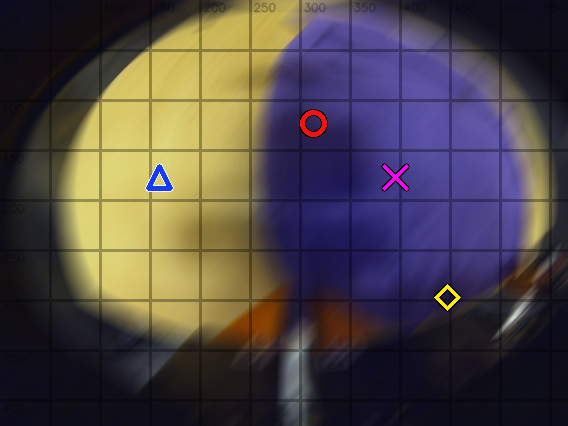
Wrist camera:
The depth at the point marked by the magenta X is 11.7 centimeters.
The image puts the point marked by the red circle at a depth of 12.2 centimeters.
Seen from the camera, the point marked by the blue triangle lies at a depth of 13.5 centimeters.
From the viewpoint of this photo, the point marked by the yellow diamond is 11.5 centimeters away.
